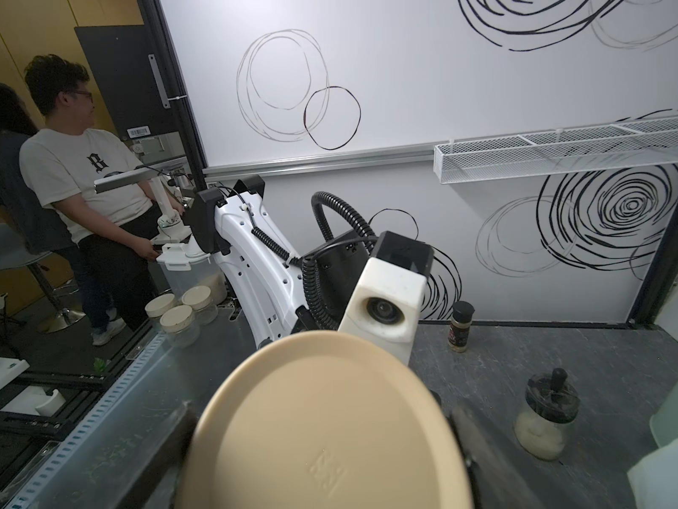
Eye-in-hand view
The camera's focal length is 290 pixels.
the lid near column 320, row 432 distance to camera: 7.6 cm.
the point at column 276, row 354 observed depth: 8.7 cm.
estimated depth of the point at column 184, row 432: 7.5 cm.
